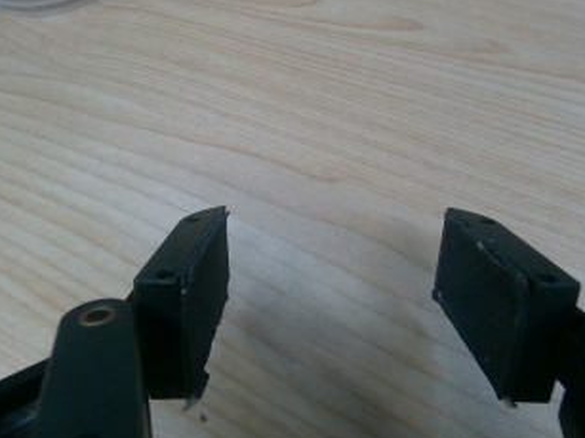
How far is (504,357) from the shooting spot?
73 millimetres

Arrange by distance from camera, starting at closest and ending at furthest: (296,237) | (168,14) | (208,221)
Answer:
(208,221)
(296,237)
(168,14)

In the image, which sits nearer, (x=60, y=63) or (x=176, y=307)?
(x=176, y=307)

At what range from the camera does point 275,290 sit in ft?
0.393

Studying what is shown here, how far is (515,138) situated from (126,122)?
143 millimetres

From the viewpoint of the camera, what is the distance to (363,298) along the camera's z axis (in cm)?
11.8

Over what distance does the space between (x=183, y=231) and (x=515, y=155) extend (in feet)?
0.390

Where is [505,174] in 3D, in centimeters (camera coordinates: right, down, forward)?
(7.2, -1.5, 14.0)

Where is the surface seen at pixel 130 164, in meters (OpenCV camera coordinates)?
(-0.057, -0.019, 0.145)

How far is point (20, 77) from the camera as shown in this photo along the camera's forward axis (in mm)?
170

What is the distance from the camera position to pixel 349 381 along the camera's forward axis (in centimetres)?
10.6

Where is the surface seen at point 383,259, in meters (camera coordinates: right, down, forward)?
(0.027, 0.012, 0.124)

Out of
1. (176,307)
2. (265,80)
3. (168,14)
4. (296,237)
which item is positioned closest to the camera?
(176,307)

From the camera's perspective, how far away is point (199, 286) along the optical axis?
7.6 centimetres

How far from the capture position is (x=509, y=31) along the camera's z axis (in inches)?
7.10

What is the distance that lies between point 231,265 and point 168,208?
3.1 cm

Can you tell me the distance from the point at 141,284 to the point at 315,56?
13.6cm

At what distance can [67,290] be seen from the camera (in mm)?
121

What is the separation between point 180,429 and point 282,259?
0.171ft

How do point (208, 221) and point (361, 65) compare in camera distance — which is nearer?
point (208, 221)

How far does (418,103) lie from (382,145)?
0.026 metres

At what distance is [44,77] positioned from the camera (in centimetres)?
16.9

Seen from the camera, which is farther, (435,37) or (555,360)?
(435,37)
